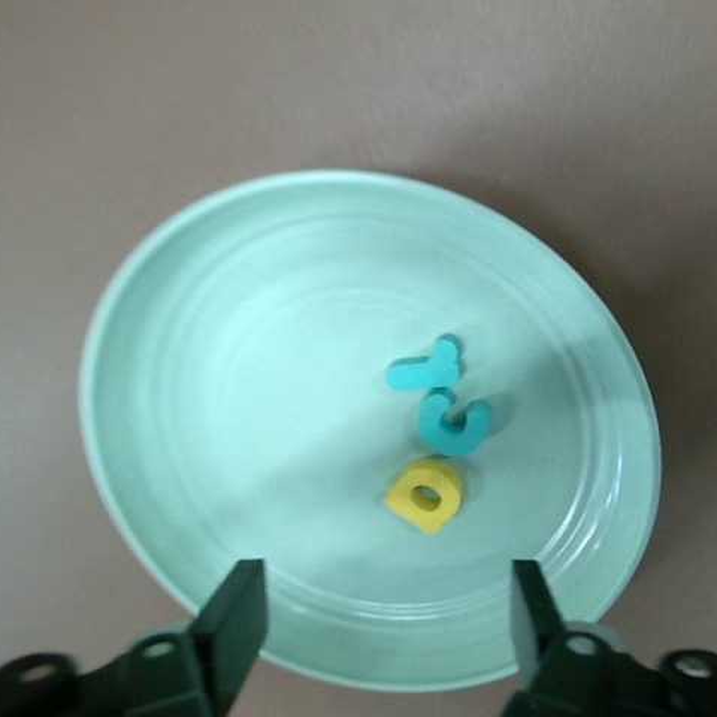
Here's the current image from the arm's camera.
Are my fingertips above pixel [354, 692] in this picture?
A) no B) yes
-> B
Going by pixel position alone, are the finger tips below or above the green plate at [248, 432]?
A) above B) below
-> B
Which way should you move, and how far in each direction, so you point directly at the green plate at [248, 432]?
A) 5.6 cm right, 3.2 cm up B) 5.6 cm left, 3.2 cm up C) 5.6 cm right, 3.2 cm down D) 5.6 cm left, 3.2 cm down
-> B
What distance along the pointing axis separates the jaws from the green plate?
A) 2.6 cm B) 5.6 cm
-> B
